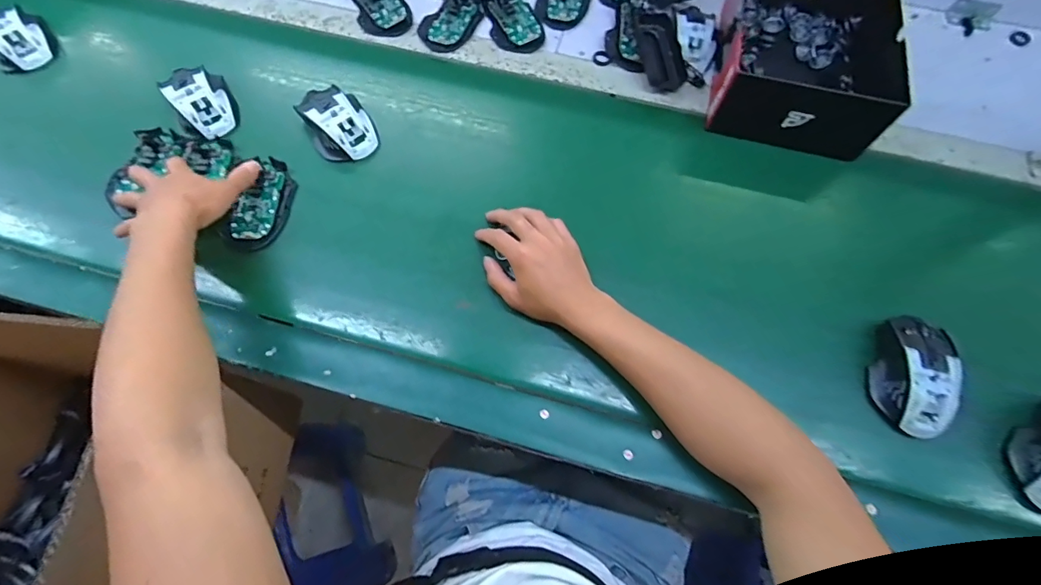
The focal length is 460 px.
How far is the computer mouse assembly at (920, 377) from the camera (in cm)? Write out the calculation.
Edge pixels: (915, 317), (915, 438)
Actual size ≈ 11.8 cm
Apparent size = 438 − 317 = 121 px
Depth = focal length × actual size ÷ apparent size = 460 × 11.8 ÷ 121 = 44.9 cm
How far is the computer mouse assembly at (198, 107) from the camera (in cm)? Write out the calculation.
Edge pixels: (177, 69), (223, 137)
Actual size ≈ 10.1 cm
Apparent size = √((223 − 177)² + (137 − 69)²) = 82 px
Depth = focal length × actual size ÷ apparent size = 460 × 10.1 ÷ 82 = 56.7 cm
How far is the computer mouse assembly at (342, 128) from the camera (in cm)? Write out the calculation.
Edge pixels: (320, 89), (358, 161)
Actual size ≈ 9.8 cm
Apparent size = √((358 − 320)² + (161 − 89)²) = 81 px
Depth = focal length × actual size ÷ apparent size = 460 × 9.8 ÷ 81 = 55.7 cm
